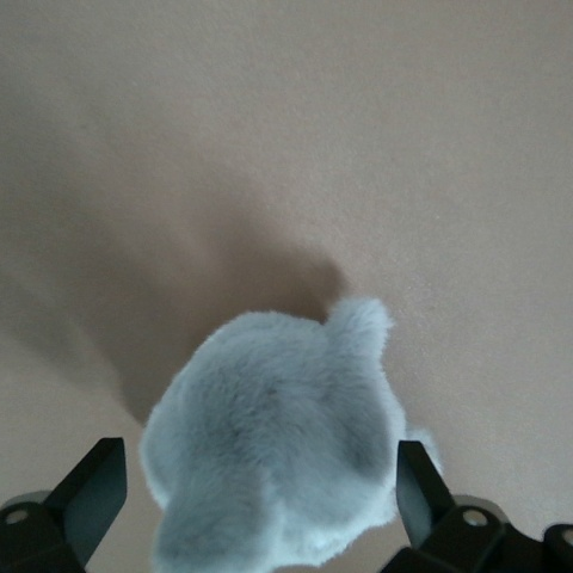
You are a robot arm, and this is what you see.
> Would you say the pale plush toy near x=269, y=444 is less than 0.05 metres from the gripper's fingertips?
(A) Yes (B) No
(A) Yes
